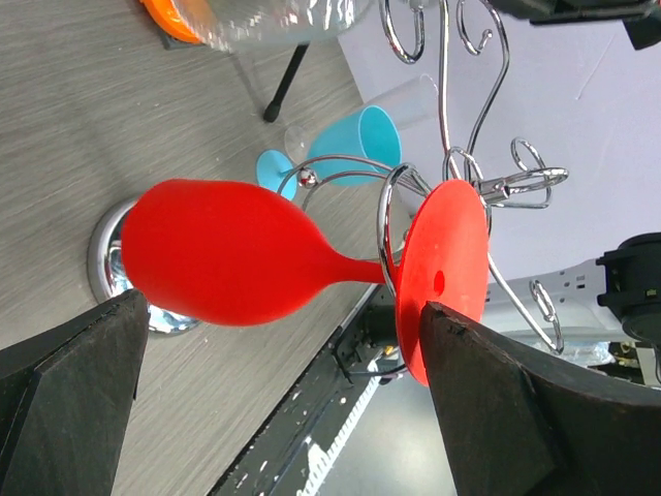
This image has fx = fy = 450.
- I'd like to know which is nearer the camera: the surface at (x=44, y=404) or the surface at (x=481, y=382). Tell me briefly.
- The surface at (x=44, y=404), by the look of it.
- Estimate the camera's range to the surface at (x=564, y=113). Answer in a sentence.
- The depth is 28.1 inches.
- I need to know if the surface at (x=374, y=176) is closer than 12 inches to the camera. Yes or no?
- No
- Quick one: the surface at (x=292, y=173) or the surface at (x=42, y=124), which is farther out from the camera? Answer in a sentence.
- The farther one is the surface at (x=292, y=173).
- Estimate the real-world distance between the surface at (x=374, y=176) and the surface at (x=616, y=135). Answer in a sentence.
- They're about 17.1 inches apart.
- Quick one: depth of the surface at (x=616, y=135)? Answer in a sentence.
- That's 27.6 inches.
